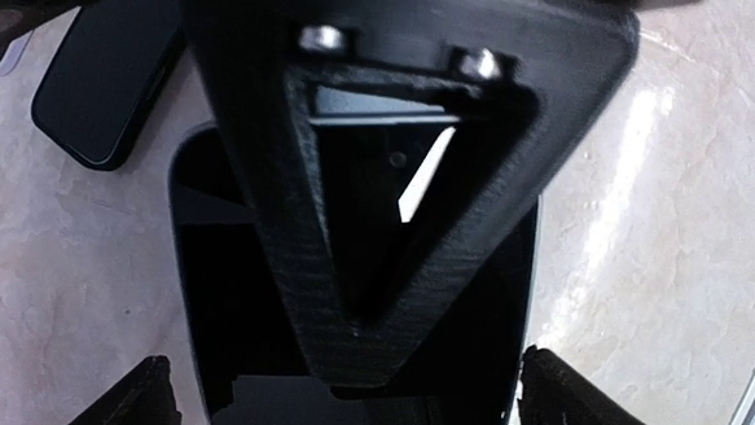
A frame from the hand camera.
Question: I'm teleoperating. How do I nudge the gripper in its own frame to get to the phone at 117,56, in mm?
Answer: 117mm to the left / 39mm up / 153mm forward

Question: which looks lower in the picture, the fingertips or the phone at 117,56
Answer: the fingertips

